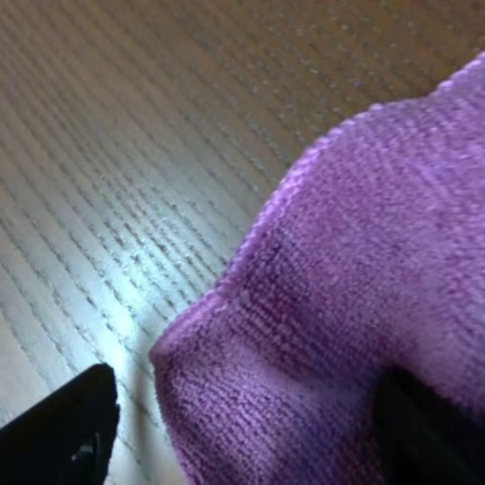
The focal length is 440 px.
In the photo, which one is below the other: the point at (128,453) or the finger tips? the point at (128,453)
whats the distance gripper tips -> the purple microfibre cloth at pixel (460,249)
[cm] 5.4
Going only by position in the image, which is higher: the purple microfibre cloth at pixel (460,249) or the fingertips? the purple microfibre cloth at pixel (460,249)
